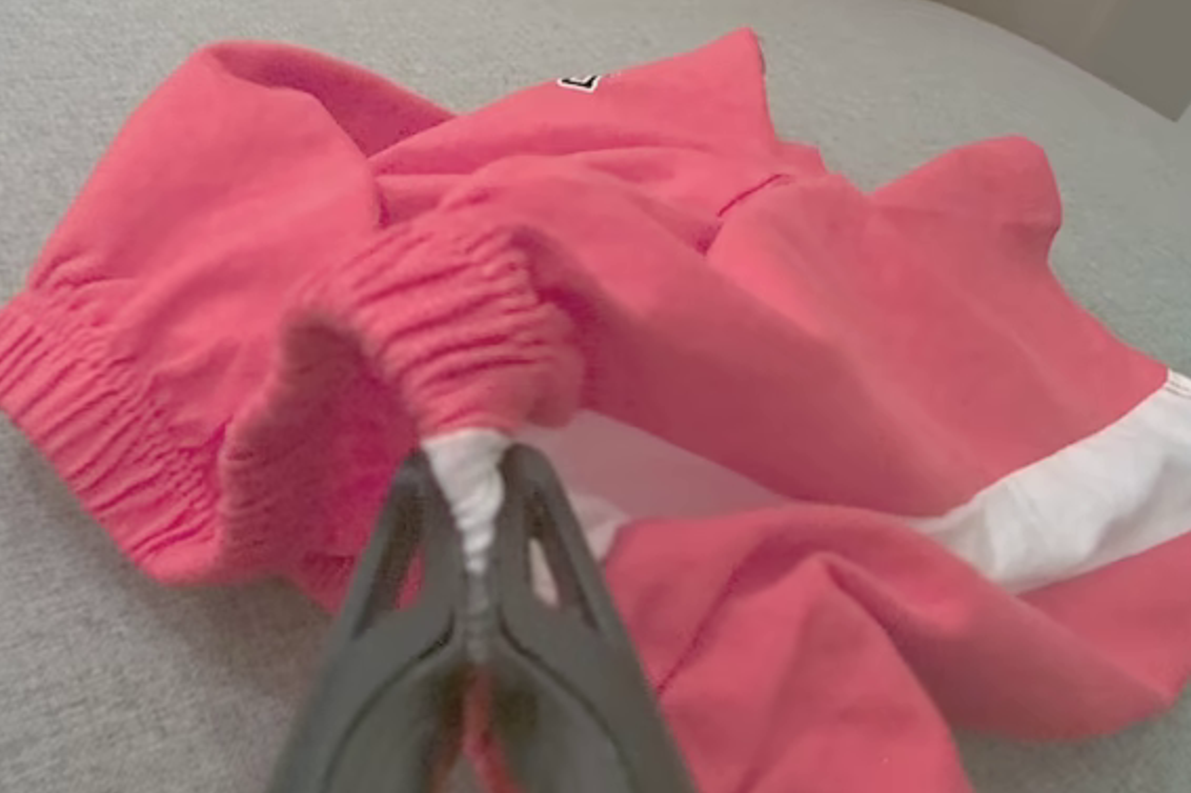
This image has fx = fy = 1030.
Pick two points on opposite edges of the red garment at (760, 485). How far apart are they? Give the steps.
Real size ≈ 20.0 cm
Opposite edges: (191, 59), (1090, 733)
Size in the image = √((1090 - 191)² + (733 - 59)²) = 1124 px
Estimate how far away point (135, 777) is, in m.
0.143
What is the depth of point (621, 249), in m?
0.119
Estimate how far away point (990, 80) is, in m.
0.486
